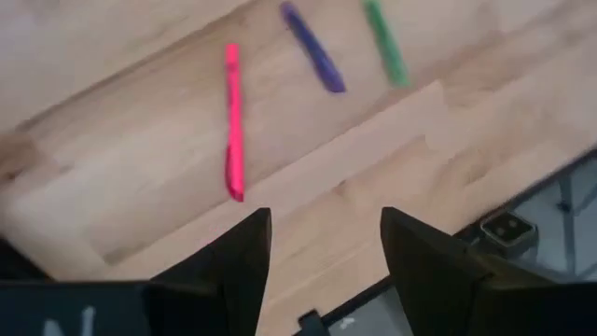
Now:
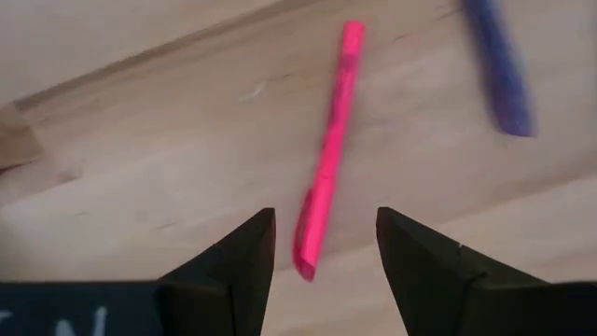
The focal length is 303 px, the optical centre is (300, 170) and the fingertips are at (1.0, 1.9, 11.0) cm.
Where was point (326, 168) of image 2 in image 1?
[235, 131]
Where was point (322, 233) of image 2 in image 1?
[242, 171]
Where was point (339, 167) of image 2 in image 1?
[242, 129]
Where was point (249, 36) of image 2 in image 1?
[170, 60]
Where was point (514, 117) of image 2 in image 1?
[332, 82]
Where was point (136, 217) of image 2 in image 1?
[119, 186]
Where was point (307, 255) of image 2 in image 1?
[236, 186]
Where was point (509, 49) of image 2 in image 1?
[320, 46]
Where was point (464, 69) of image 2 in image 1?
[301, 60]
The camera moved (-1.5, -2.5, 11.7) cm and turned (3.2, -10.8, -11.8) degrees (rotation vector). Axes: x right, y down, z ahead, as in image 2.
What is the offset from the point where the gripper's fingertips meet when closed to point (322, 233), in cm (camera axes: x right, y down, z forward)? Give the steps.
Match in image 1: (242, 171)
Lens distortion: small
Corrected for the turn = (242, 171) rotated by (-3.2, 10.8, 11.8) degrees = (299, 182)
Disparity in y = 182 - 233 = -51 px
Pixels from centre = 182 - 170 = 12 px
Depth = (focal length · move down - pixels from centre · move ahead) / disparity = (303 · (-2.5) - 12 · 11.7) / (-51) = (-757.5 - 140.4) / (-51) = -897.9 / (-51) = 17.6 cm
Right of the camera = (x - centre x) · depth / focal length = (322 - 300) · 17.6 / 303 = 1.3 cm
Down from the camera = (y - centre y) · depth / focal length = (233 - 170) · 17.6 / 303 = 3.7 cm
From the fingertips = (right, down, depth) - fingertips = (1.3, 3.7, 17.6) - (1.0, 1.9, 11.0) = (0.3, 1.8, 6.6) cm
Between the fingers? no
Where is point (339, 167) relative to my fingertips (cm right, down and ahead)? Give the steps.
Match in image 1: (242, 129)
Lens distortion: small
Corrected for the turn = (242, 129) rotated by (-3.2, 10.8, 11.8) degrees = (307, 142)
Disparity in x = 307 - 339 = -32 px
Pixels from centre = 307 - 300 = 7 px
Depth = (focal length · move right - pixels from centre · move ahead) / disparity = (303 · (-1.5) - 7 · 11.7) / (-32) = (-454.5 - 81.9) / (-32) = -536.4 / (-32) = 16.8 cm
Right of the camera = (x - centre x) · depth / focal length = (339 - 300) · 16.8 / 303 = 2.2 cm
Down from the camera = (y - centre y) · depth / focal length = (167 - 170) · 16.8 / 303 = -0.2 cm
From the fingertips = (right, down, depth) - fingertips = (2.2, -0.2, 16.8) - (1.0, 1.9, 11.0) = (1.2, -2.1, 5.8) cm
Between the fingers? no
